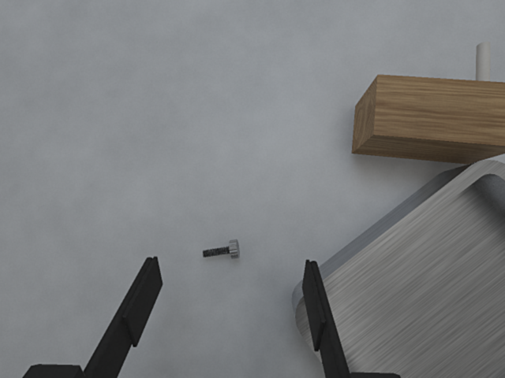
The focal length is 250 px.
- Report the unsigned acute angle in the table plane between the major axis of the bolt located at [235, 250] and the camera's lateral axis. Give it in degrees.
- Approximately 9 degrees.
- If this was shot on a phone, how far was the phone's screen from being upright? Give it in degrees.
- Approximately 81 degrees.
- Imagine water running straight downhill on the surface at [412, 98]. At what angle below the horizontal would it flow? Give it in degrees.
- Approximately 0 degrees.
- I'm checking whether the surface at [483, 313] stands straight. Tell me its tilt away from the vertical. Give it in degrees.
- Approximately 90 degrees.
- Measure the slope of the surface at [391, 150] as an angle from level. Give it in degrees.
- Approximately 90 degrees.
